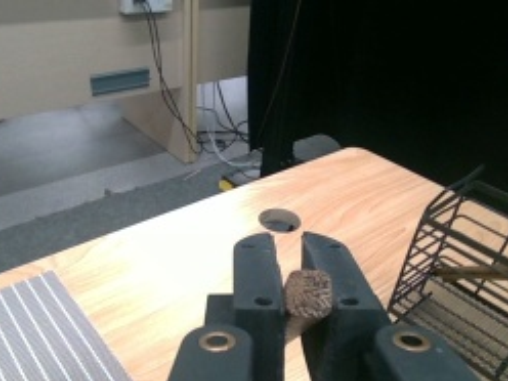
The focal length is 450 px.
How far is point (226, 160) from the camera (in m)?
1.915
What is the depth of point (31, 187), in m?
1.634
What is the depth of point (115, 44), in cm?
142.4
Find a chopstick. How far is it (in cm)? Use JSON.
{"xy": [308, 293], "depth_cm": 8.4}
